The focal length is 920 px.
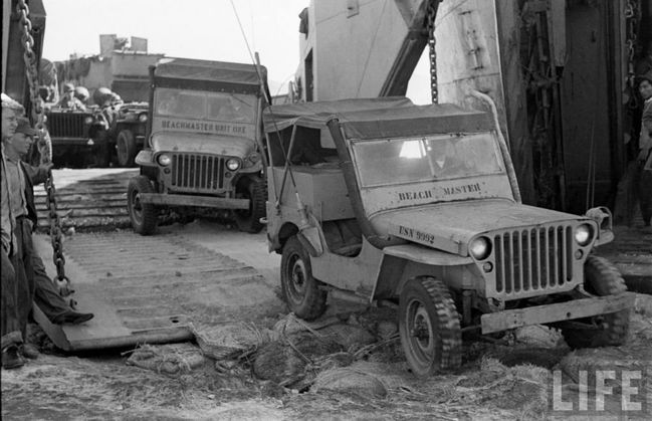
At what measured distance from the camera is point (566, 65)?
11.3 meters

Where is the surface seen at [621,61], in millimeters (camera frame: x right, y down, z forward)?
(3520, -1772, 11016)

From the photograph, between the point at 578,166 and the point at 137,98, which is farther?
the point at 137,98

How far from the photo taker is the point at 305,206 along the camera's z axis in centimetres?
765

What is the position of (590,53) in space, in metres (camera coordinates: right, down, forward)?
(3.20, -1.90, 11.18)

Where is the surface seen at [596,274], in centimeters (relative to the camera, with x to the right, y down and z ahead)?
(187, 44, 638)

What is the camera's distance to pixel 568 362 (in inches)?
242

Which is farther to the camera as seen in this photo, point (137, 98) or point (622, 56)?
point (137, 98)

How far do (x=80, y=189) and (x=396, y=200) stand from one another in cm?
881

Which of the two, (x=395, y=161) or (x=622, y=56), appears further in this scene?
(x=622, y=56)

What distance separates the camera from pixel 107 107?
23.1 meters

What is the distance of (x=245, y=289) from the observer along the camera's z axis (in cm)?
887

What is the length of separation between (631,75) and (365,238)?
6.06m

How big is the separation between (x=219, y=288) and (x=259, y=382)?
8.40 ft

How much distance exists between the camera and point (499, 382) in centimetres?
559

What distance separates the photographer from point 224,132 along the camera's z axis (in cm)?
1338

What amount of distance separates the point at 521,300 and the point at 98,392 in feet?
9.48

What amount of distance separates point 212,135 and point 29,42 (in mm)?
6382

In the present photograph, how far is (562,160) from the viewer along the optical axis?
34.3 feet

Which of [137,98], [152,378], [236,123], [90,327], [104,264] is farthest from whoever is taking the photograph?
[137,98]

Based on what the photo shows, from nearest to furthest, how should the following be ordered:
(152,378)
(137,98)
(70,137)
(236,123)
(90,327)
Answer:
(152,378) < (90,327) < (236,123) < (70,137) < (137,98)

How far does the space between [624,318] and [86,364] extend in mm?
3707

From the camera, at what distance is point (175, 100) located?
13391mm
